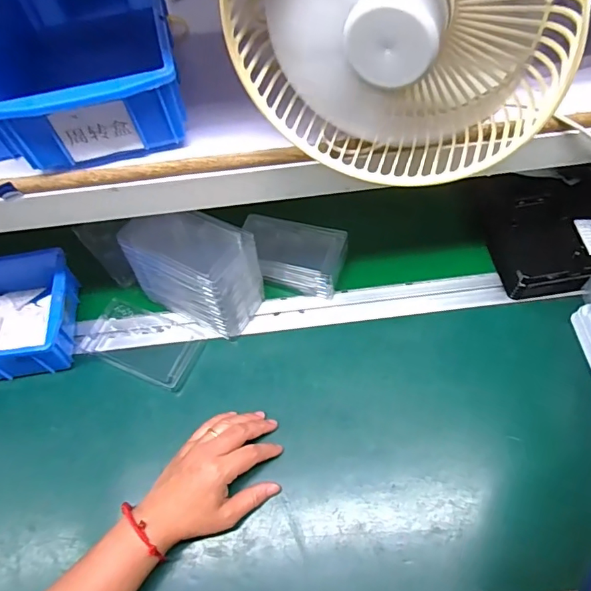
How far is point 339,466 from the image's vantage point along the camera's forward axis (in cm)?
48.8

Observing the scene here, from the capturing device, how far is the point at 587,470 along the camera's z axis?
458 mm

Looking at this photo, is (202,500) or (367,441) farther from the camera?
(367,441)

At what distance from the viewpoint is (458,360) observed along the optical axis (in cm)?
53.2

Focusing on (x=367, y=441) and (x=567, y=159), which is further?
(x=367, y=441)

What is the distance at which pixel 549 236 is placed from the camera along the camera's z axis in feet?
1.89

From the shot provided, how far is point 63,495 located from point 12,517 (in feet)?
0.17

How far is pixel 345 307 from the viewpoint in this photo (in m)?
0.58

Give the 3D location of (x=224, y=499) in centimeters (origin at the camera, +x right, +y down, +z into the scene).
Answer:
(-6.6, 19.3, 44.4)

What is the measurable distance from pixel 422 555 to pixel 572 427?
200 millimetres

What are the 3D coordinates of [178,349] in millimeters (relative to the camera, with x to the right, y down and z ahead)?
(-131, 65, 551)

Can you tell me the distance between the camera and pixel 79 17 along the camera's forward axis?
464mm

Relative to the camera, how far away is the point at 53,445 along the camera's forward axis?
51.4 centimetres

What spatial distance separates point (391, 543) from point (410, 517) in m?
0.03

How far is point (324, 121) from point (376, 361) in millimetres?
275

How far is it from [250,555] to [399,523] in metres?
0.15

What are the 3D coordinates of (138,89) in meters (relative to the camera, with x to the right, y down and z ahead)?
(-0.103, -0.133, 0.334)

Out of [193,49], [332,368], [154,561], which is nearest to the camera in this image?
[154,561]

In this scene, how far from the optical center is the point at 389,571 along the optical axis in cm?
43.7

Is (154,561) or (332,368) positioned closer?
(154,561)

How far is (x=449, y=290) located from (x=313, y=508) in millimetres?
294

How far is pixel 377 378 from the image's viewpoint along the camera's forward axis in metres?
0.53

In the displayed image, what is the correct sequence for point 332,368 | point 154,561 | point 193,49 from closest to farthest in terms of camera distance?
point 154,561, point 193,49, point 332,368
